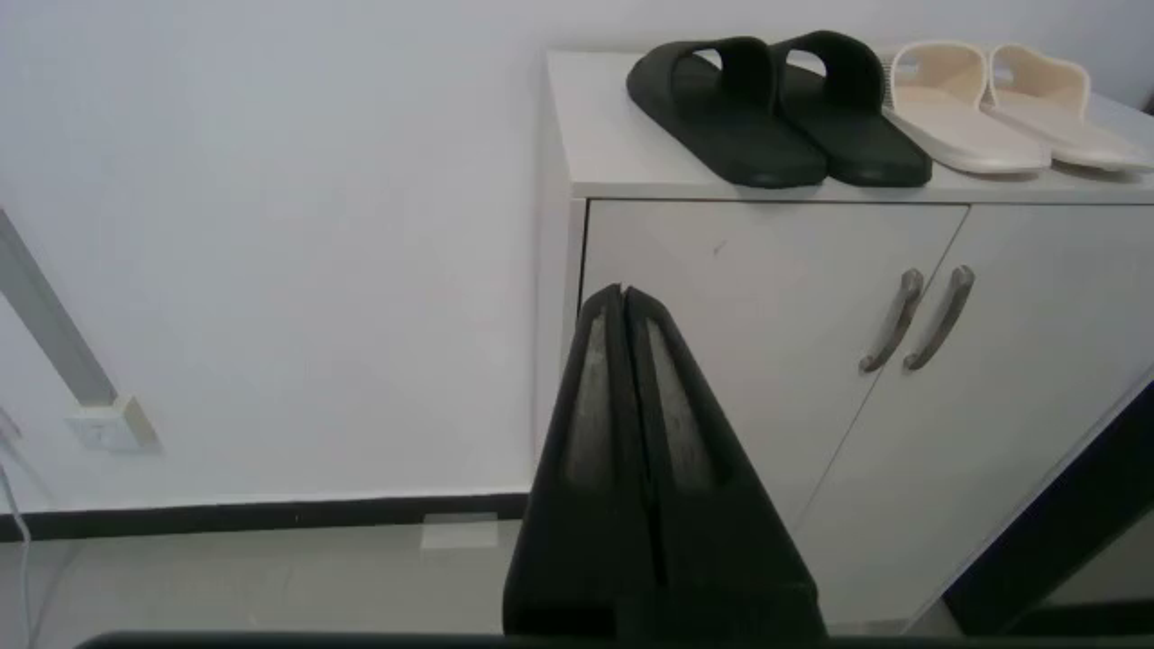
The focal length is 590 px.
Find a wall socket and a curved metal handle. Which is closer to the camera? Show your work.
Wall socket: at (110, 426), depth ≈ 60.9 cm
Curved metal handle: at (907, 300), depth ≈ 31.8 cm
Comparison: 31.8 < 60.9
Closer to the camera: curved metal handle
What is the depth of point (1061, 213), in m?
0.30
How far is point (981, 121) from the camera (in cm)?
32.7
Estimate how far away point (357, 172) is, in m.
0.49
